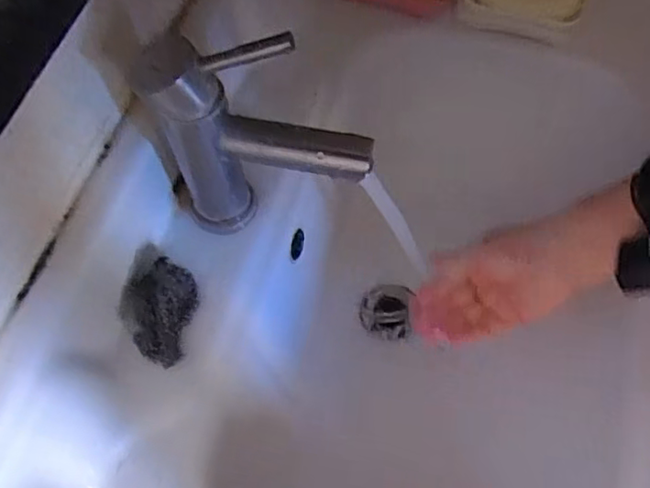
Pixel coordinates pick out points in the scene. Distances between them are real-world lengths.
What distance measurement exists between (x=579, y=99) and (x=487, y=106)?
0.085m

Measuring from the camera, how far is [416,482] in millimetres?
492

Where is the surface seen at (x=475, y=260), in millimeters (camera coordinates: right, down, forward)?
(122, 13, 490)

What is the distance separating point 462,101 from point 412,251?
0.175m

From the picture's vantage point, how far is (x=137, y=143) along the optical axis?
45.3 cm

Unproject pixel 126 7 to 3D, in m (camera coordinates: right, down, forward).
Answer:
(-0.143, -0.171, 0.435)

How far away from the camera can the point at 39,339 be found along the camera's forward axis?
0.398 metres

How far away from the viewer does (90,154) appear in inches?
16.63

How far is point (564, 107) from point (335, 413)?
35.8 cm

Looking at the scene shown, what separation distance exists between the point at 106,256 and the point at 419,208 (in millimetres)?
291

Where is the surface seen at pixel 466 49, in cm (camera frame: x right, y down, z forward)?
(13.6, -18.8, 58.0)

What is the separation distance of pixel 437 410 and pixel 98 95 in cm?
37.8

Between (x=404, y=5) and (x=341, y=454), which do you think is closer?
(x=341, y=454)

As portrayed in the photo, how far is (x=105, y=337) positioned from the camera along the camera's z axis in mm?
440

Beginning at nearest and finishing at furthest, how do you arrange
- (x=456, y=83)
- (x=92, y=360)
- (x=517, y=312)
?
(x=92, y=360) → (x=517, y=312) → (x=456, y=83)

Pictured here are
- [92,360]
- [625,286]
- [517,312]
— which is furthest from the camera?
[517,312]

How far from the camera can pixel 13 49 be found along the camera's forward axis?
0.624 ft

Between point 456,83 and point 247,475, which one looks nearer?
point 247,475

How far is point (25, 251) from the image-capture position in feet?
1.263

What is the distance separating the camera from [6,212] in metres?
0.361

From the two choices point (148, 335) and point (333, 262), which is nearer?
point (148, 335)

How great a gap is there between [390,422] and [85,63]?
37.7cm

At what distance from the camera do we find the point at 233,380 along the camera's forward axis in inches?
18.79
